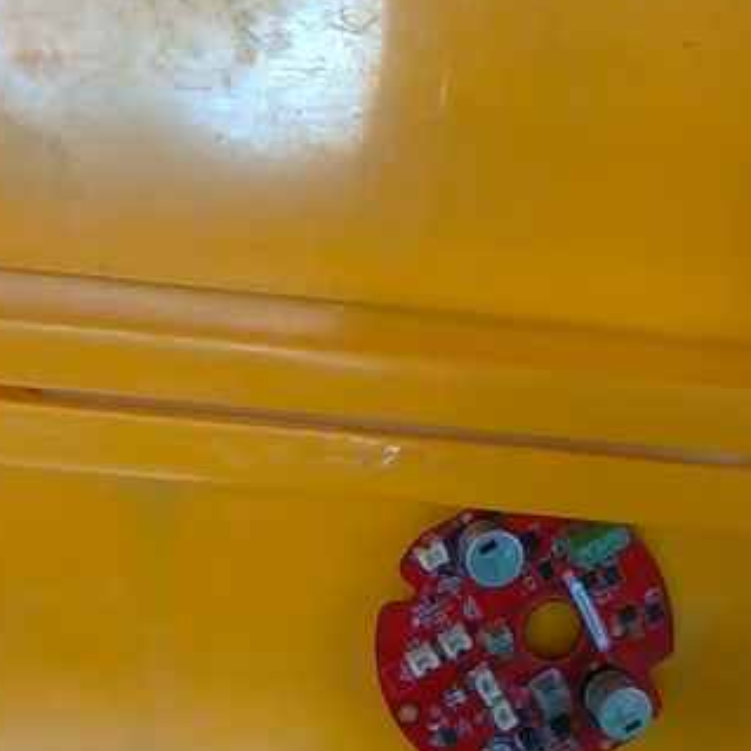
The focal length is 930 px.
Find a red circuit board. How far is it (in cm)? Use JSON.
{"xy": [427, 676], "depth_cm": 27.3}
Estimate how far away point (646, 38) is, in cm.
24.4
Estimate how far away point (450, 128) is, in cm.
24.9
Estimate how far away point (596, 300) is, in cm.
26.1
